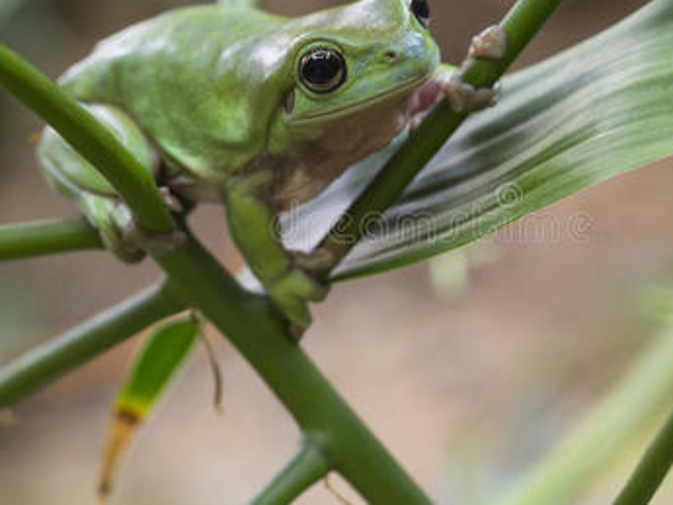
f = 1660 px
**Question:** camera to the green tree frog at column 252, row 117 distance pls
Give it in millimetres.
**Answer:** It's about 270 mm away.

